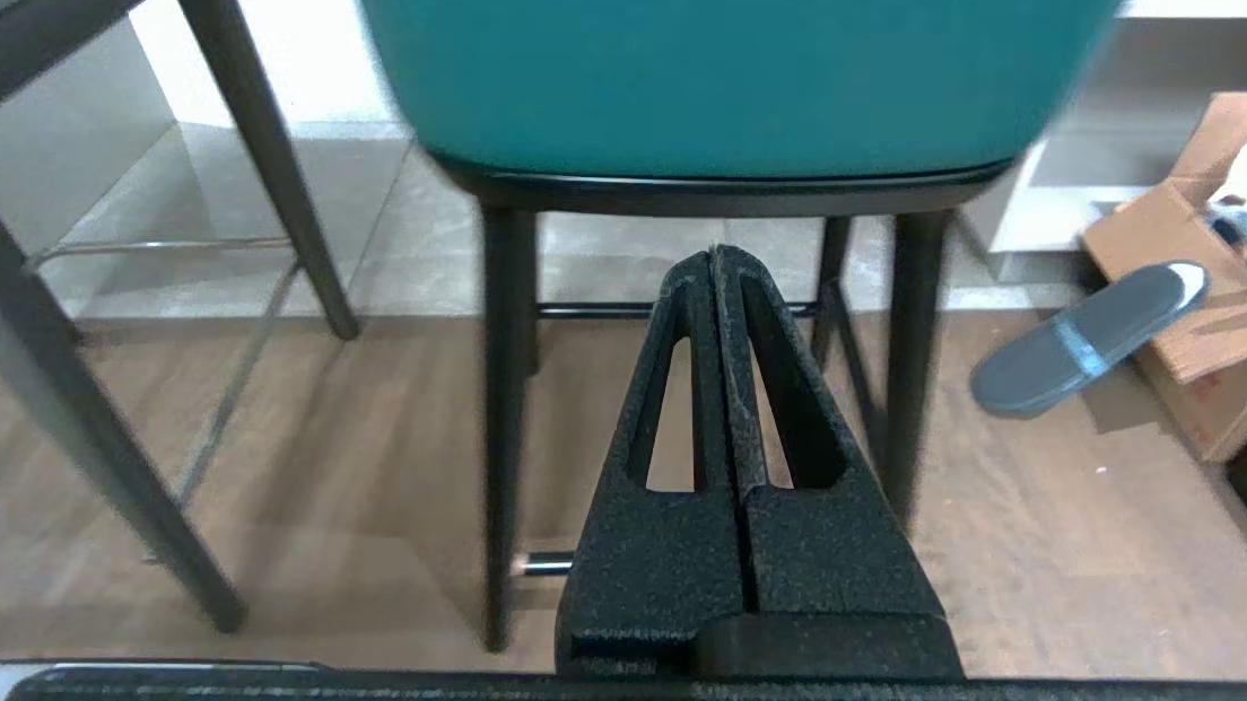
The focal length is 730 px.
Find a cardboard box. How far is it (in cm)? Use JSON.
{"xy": [1148, 234], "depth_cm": 99.2}
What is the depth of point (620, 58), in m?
0.32
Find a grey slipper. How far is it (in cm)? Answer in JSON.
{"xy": [1089, 339], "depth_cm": 93.5}
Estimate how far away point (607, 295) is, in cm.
115.9
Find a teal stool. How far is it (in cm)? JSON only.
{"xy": [720, 24], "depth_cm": 30.3}
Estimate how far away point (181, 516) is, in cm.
65.6
